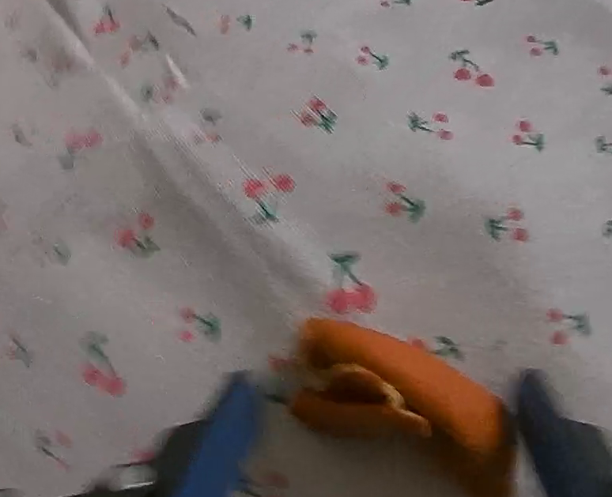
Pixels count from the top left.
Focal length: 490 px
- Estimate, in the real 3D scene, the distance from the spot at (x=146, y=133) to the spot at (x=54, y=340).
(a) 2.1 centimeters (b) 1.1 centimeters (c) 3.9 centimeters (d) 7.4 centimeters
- (d) 7.4 centimeters
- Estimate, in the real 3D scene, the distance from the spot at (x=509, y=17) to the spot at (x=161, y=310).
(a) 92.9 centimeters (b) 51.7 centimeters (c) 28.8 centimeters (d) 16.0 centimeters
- (d) 16.0 centimeters
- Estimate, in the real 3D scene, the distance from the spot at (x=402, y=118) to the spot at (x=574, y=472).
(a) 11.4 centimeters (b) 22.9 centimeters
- (a) 11.4 centimeters
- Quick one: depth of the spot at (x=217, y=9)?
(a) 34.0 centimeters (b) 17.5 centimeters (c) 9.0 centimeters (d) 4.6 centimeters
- (b) 17.5 centimeters
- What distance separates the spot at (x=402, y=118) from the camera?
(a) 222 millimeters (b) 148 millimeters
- (b) 148 millimeters
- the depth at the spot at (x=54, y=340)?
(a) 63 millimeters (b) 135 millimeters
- (b) 135 millimeters
